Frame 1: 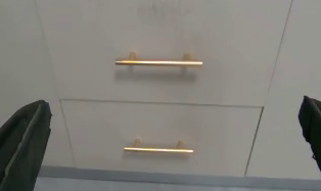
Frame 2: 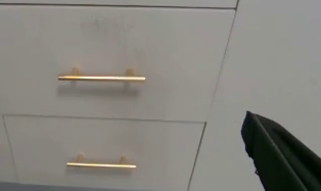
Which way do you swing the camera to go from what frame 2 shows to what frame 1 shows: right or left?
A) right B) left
B
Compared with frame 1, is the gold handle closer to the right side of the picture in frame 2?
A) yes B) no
B
